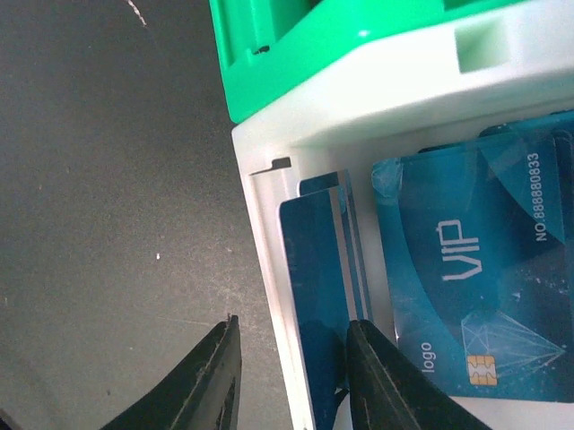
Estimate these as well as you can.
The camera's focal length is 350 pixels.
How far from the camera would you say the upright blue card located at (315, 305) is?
About 3.6 inches from the camera.
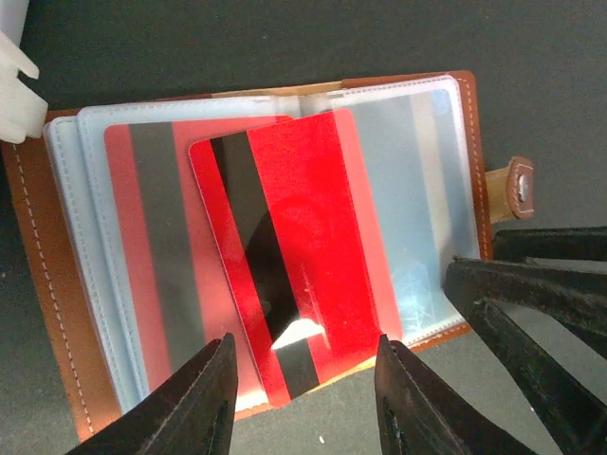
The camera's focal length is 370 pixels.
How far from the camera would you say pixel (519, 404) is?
About 6.7 inches from the camera.
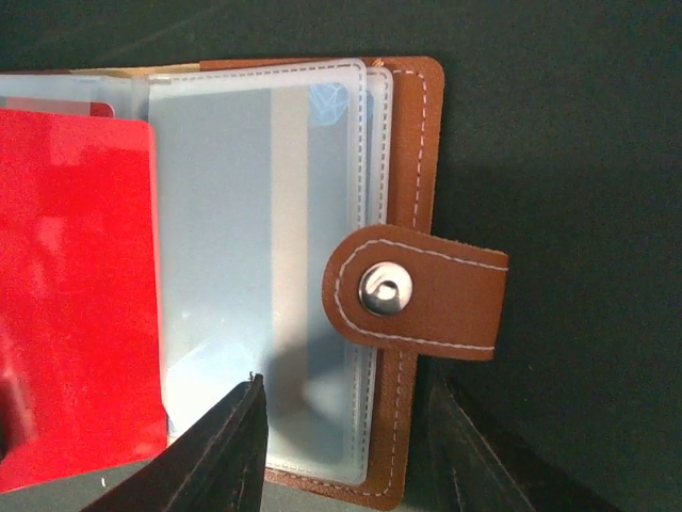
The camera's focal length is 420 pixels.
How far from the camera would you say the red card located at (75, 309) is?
About 3.8 inches from the camera.
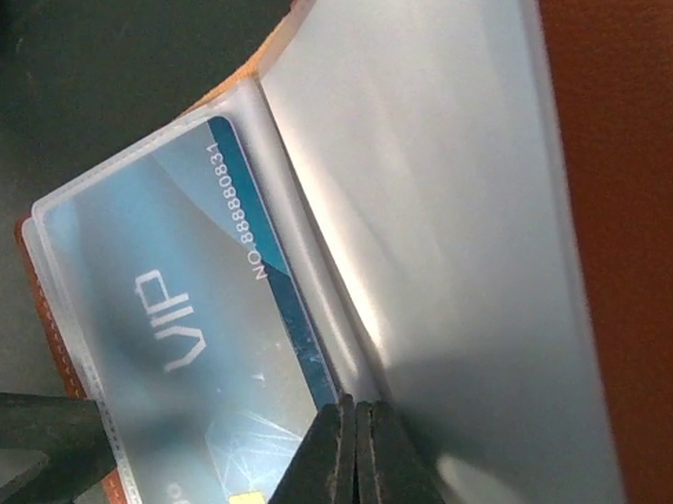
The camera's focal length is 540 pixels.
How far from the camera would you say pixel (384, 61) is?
About 3.2 inches from the camera.
